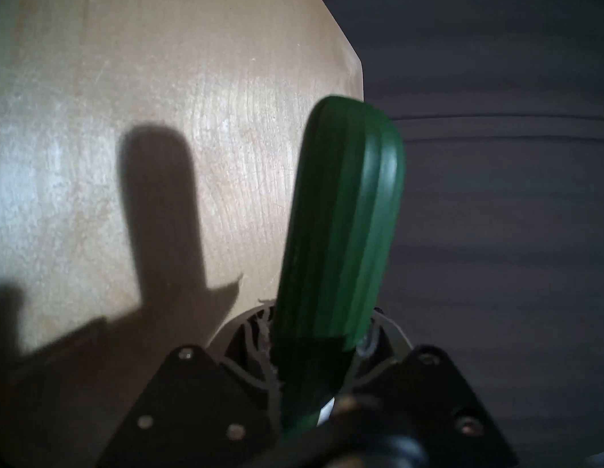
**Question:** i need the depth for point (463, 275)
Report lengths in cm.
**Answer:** It's roughly 105.2 centimeters from the lens.

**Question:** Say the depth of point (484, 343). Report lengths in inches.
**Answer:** It's roughly 42.2 inches from the lens.

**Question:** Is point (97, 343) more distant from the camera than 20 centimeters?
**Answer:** Nope.

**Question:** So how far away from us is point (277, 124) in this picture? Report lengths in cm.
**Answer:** 16.6 centimeters.

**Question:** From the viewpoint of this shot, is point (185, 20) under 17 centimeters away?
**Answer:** Yep.

